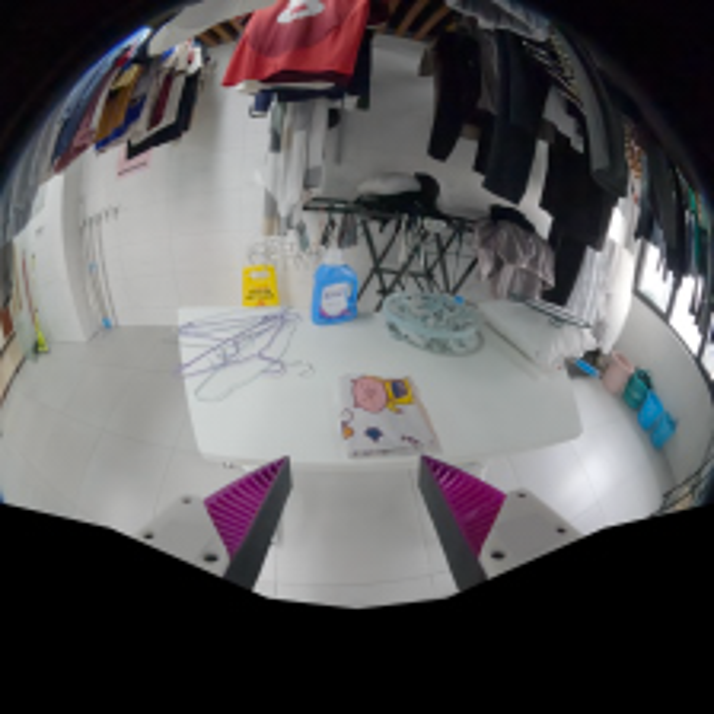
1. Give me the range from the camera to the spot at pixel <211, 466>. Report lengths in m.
1.140 m
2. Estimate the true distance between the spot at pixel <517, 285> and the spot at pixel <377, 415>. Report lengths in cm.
132.8 cm
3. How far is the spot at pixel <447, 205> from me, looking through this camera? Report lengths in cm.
166.9 cm
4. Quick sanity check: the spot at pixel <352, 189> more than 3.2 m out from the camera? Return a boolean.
False
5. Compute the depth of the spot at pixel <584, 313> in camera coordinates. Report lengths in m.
1.583 m
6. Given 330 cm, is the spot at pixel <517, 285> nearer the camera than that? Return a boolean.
True
